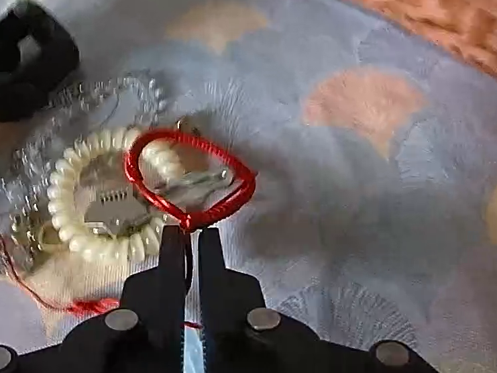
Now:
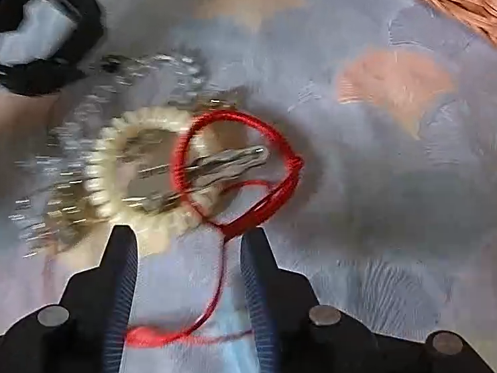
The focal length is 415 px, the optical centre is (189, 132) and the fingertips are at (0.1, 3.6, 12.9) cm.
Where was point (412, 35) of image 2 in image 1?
[382, 56]
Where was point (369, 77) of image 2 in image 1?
[338, 98]
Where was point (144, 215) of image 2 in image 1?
[105, 240]
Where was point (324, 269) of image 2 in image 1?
[295, 294]
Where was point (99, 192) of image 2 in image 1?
[59, 216]
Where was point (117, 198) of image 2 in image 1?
[76, 223]
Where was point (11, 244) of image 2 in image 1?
out of view
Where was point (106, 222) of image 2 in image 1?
[66, 247]
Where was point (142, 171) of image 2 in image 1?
[101, 195]
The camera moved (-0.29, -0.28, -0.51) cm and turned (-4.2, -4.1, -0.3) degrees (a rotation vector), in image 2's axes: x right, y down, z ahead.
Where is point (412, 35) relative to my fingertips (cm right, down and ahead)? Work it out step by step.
Match in image 1: (382, 56)
Lens distortion: too large to triangulate
Depth by eye ~ 18.3 cm
Right of the camera ~ 11.3 cm
Down from the camera ~ -4.9 cm
Offset = (right, down, depth) - fingertips = (11.3, -4.9, 18.3) - (0.1, 3.6, 12.9) = (11.2, -8.5, 5.4) cm
Between the fingers? no
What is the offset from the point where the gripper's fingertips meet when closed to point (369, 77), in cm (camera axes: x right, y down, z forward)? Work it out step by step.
Match in image 1: (338, 98)
Lens distortion: too large to triangulate
Depth by eye ~ 17.4 cm
Right of the camera ~ 8.2 cm
Down from the camera ~ -2.5 cm
Offset = (right, down, depth) - fingertips = (8.2, -2.5, 17.4) - (0.1, 3.6, 12.9) = (8.1, -6.1, 4.5) cm
Between the fingers? no
